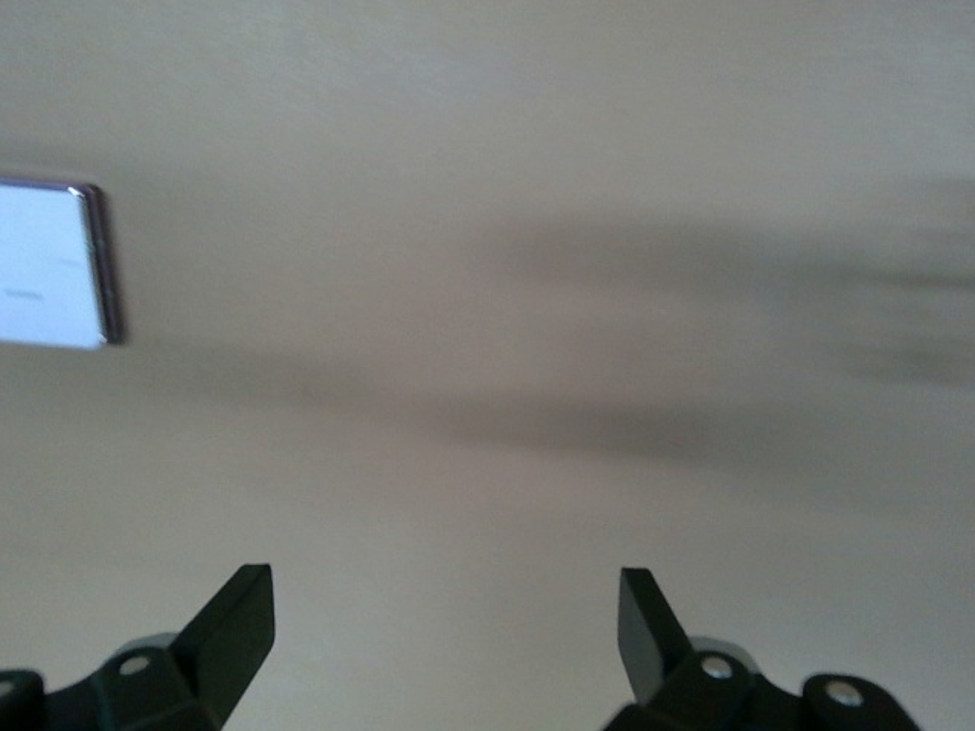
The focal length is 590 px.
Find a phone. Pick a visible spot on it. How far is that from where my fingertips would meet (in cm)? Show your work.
Where the fingertips would meet: pixel (452, 582), depth ≈ 16.4 cm
Phone: pixel (58, 297), depth ≈ 30.6 cm
Ahead = object depth - fingertip depth = 30.6 - 16.4 = 14.2 cm
Right of the fingertips ≈ -21.6 cm
Down from the fingertips ≈ -9.7 cm
Total distance = √(ahead² + right² + down²) = √(14.2² + (-21.6)² + (-9.7)²) = 27.6 cm
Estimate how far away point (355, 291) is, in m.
0.31
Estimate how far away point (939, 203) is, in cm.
27.8
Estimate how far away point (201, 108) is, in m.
0.28
